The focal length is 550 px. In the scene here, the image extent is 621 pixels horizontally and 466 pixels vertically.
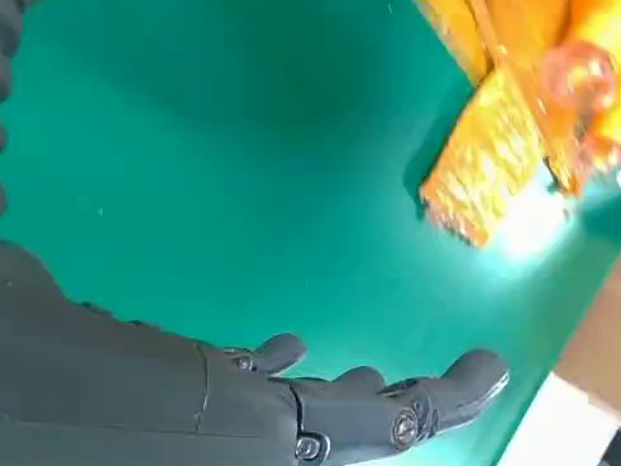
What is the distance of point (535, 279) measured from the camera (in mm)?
580

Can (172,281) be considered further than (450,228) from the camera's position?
No

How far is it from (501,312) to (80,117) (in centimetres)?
45.2

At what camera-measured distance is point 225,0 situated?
0.272 metres

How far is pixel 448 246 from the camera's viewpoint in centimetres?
46.0

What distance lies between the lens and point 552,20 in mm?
424

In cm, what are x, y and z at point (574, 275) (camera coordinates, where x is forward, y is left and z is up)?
(64.3, -32.8, -5.3)

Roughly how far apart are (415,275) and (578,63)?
0.680 feet

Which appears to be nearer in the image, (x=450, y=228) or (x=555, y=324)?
(x=450, y=228)

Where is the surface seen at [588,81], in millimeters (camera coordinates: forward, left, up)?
(394, -212, 115)

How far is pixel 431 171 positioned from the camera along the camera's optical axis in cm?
41.6

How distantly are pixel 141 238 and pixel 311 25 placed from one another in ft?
0.482

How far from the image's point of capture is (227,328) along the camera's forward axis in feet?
1.127

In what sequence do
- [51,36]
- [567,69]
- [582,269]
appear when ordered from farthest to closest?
1. [582,269]
2. [567,69]
3. [51,36]

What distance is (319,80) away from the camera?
32.3 centimetres

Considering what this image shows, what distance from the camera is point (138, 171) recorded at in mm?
275

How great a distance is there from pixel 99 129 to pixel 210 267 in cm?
9.9

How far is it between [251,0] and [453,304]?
0.328 meters

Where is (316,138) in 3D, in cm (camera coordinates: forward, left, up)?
(33.7, -0.5, 5.7)

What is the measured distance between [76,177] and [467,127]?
274 mm

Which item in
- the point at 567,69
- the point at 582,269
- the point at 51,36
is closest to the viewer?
the point at 51,36

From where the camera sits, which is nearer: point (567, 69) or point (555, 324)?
point (567, 69)

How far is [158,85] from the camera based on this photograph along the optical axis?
0.874ft
